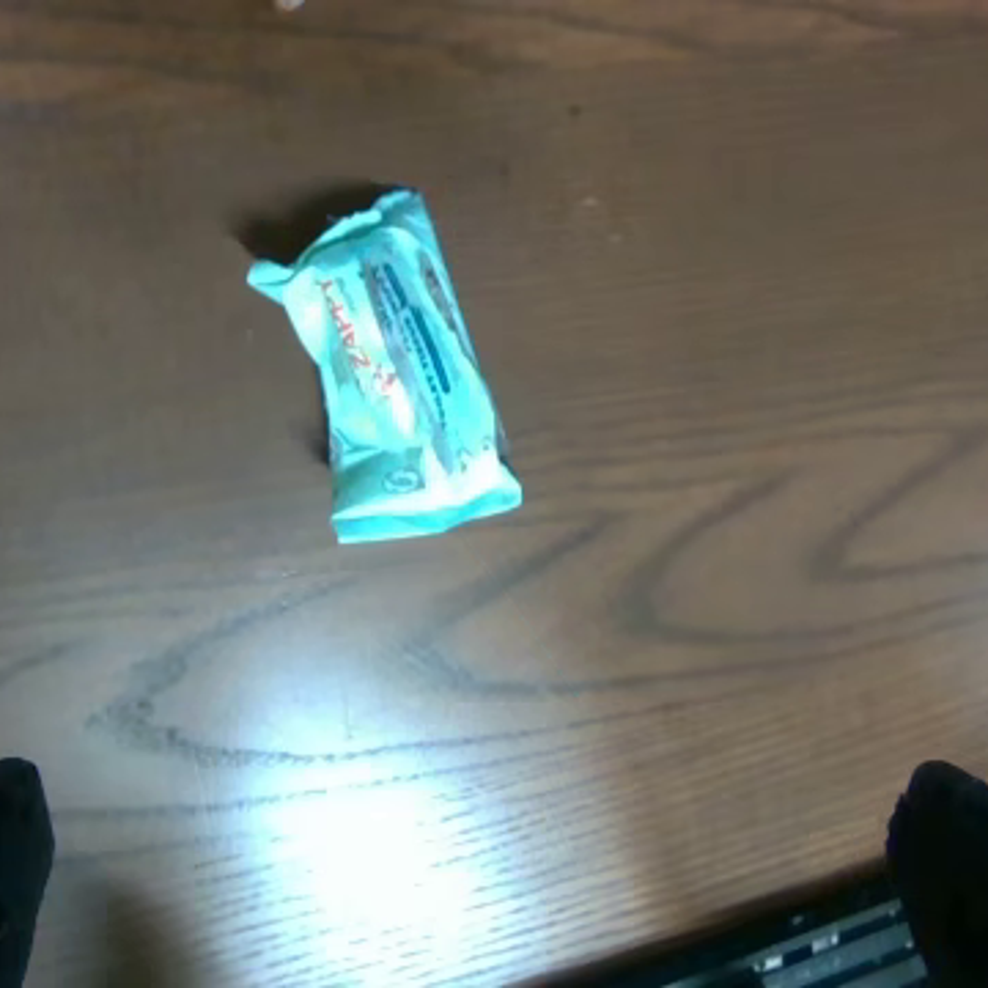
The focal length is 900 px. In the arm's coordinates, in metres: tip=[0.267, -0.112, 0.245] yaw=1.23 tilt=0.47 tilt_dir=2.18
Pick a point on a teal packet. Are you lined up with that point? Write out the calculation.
Teal packet: at (424, 478)
Where the gripper would land: (272, 529)
Offset right in the picture ≈ 0.050 m
Offset up in the picture ≈ 0.022 m
Picture right, in the arm's axes = (cos(yaw), sin(yaw)) = (cos(1.23), sin(1.23)) = (0.334, 0.942)
Picture up, in the arm's axes = (-sin(yaw), cos(yaw)) = (-0.942, 0.334)
Move = offset right · picture right + offset up · picture up = 0.050 · (0.334, 0.942) + 0.022 · (-0.942, 0.334) = (-0.004, 0.054) m
Goal = tip + move = (0.267, -0.112) + (-0.004, 0.054) = (0.263, -0.058) m
Distance to move = √((-0.004)² + 0.054²) = 0.054 m
Lined up (within 0.02 m)? 0.054 ≥ 0.02, so no
